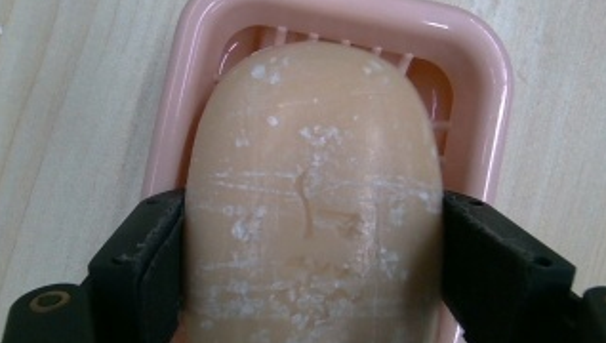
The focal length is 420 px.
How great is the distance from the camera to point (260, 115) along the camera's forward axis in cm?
7.9

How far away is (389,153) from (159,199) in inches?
1.90

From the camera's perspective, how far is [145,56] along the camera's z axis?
12.9 cm

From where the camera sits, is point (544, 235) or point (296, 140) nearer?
point (296, 140)

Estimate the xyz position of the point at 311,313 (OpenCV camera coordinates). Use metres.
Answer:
(0.001, 0.026, 0.074)

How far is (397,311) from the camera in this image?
78 millimetres

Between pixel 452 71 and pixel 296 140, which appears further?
pixel 452 71

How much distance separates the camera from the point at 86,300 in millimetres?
62

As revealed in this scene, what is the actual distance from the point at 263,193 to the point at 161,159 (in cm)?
3.1

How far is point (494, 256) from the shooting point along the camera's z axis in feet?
0.25

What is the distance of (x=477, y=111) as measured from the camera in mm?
108

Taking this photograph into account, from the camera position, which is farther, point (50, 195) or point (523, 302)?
point (50, 195)

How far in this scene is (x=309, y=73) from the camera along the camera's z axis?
83 mm

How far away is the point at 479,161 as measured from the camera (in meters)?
0.11

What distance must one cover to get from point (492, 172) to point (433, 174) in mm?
29

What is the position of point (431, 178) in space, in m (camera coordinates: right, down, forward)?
(0.026, 0.001, 0.085)

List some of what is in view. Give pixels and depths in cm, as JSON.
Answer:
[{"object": "soap bar", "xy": [313, 221], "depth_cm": 7.5}, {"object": "dish", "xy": [479, 79], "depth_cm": 10.8}]

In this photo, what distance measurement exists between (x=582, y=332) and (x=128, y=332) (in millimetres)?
71
